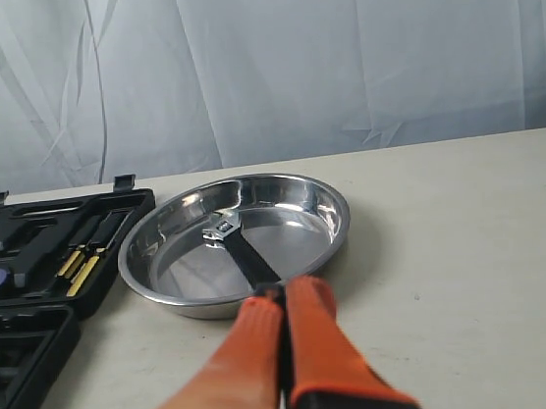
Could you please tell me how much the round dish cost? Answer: I'm afraid I can't tell from the photo how much the round dish cost.
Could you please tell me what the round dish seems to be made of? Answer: The round dish seems to be made of shiny metal.
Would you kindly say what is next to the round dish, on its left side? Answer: A black case holding tools is next to the round dish on its left.
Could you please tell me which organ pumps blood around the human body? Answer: The heart
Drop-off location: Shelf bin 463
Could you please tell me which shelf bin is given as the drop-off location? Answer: Shelf bin 463
Need depth of the bowl at (303, 219) from the camera. Answer: about 21.4 inches
Please verify whether the lens is less than 8.9 inches from the wrench at (239, 249). Yes or no? Answer: no
